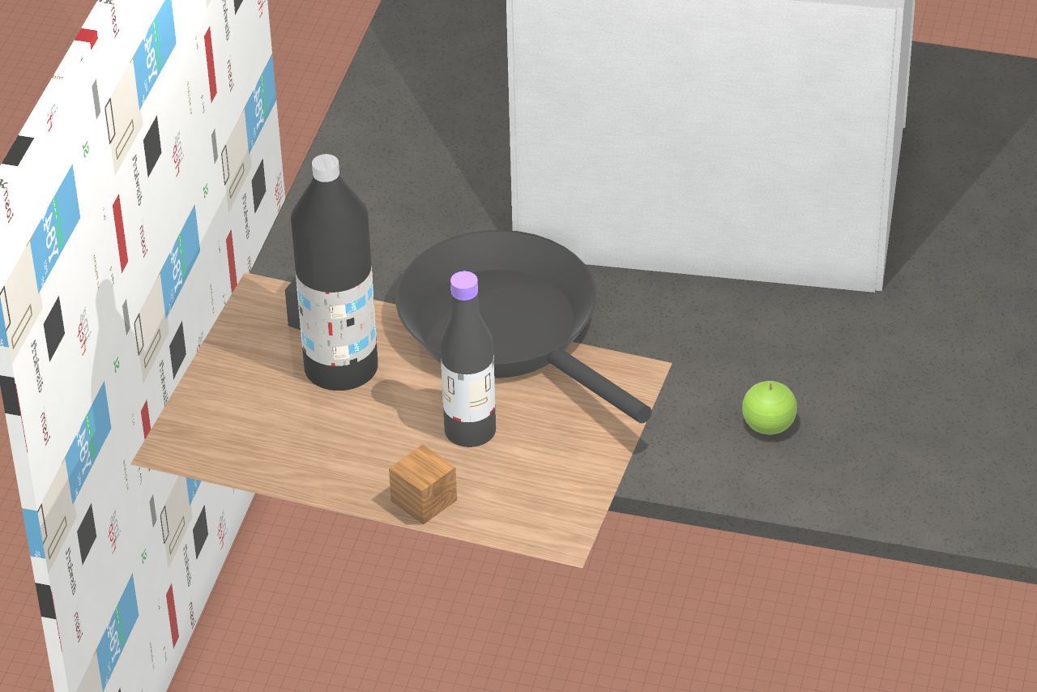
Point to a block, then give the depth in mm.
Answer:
[423, 484], 3593 mm

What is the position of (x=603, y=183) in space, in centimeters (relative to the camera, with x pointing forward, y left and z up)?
(384.9, -10.1, 19.4)

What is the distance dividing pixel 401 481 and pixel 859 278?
2.140 feet

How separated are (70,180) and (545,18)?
0.611 m

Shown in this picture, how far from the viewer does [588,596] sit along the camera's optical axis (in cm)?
468.0

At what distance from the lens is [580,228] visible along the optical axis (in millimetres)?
3903

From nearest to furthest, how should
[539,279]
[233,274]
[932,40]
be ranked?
[539,279] < [233,274] < [932,40]

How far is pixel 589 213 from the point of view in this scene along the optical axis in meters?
3.885

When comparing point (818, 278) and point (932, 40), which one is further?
point (932, 40)

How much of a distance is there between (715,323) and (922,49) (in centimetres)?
60.7

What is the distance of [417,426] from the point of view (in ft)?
12.261

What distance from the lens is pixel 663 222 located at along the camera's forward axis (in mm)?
3875

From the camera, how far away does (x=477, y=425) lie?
12.104ft

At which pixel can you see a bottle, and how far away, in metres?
(467, 368), 3.626 metres

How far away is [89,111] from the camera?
3.868 m

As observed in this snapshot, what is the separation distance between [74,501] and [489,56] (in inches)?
31.69

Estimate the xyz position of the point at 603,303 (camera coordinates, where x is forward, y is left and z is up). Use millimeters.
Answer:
(3888, -103, 51)

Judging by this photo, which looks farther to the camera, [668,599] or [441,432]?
[668,599]

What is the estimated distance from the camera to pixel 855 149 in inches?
147.62
